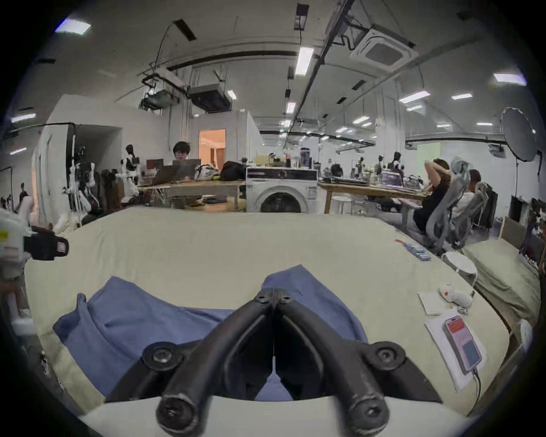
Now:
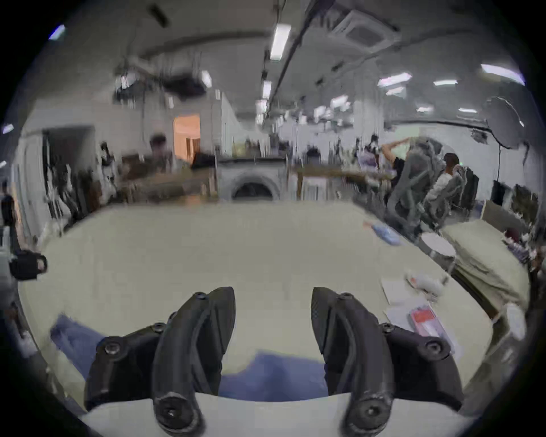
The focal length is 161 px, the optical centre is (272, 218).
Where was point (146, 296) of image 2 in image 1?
[174, 301]
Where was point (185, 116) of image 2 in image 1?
[211, 128]
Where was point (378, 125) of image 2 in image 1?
[399, 143]
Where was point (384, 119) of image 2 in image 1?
[405, 137]
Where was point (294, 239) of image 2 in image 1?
[332, 252]
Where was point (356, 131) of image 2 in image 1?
[378, 149]
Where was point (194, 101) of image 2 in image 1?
[220, 115]
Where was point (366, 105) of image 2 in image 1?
[387, 123]
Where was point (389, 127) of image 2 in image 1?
[411, 145]
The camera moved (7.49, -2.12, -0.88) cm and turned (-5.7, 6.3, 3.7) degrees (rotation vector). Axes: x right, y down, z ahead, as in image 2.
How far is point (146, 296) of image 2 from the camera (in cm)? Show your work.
Same point in image 1: (174, 301)
Lens distortion: too large to triangulate
Estimated depth ≈ 29.1 cm
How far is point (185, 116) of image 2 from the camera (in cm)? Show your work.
Same point in image 1: (211, 128)
Lens distortion: too large to triangulate
Estimated depth ≈ 467.9 cm
